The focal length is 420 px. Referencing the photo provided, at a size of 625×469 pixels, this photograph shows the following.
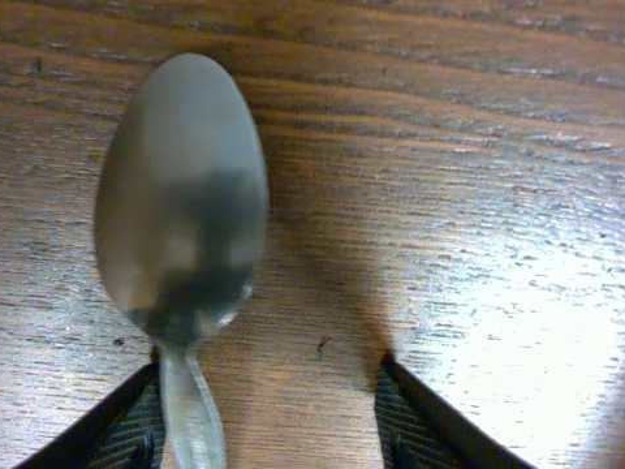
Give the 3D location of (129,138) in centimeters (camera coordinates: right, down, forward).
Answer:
(-2.9, -1.5, 6.5)

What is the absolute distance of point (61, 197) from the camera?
0.235 feet

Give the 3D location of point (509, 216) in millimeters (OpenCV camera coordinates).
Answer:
(35, -3, 80)

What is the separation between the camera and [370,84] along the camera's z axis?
6.7cm

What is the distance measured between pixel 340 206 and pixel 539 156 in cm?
3.4

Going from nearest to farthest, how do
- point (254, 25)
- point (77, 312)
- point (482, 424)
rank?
1. point (254, 25)
2. point (77, 312)
3. point (482, 424)

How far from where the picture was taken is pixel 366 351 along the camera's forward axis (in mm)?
93

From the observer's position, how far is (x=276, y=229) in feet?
0.26

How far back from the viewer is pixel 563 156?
0.07 metres

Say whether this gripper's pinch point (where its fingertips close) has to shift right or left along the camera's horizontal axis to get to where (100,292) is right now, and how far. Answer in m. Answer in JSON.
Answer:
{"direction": "left", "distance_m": 0.033}

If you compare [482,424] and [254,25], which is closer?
[254,25]

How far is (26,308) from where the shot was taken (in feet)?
0.27

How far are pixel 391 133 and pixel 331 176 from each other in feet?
0.04

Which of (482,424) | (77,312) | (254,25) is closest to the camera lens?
(254,25)

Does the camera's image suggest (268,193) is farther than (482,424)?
No

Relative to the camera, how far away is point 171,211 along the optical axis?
0.07 metres

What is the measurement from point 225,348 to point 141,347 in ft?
0.06

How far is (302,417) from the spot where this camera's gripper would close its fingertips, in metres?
0.01

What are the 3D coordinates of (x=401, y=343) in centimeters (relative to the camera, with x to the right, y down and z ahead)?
(1.9, 2.3, 9.3)

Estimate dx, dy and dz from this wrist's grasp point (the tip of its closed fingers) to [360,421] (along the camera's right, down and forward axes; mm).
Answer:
(21, 12, 10)

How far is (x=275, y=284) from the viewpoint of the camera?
3.29 inches

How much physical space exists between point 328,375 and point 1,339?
0.07m

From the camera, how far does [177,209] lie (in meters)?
0.07

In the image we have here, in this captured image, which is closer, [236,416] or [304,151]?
[304,151]

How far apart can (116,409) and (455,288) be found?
67mm
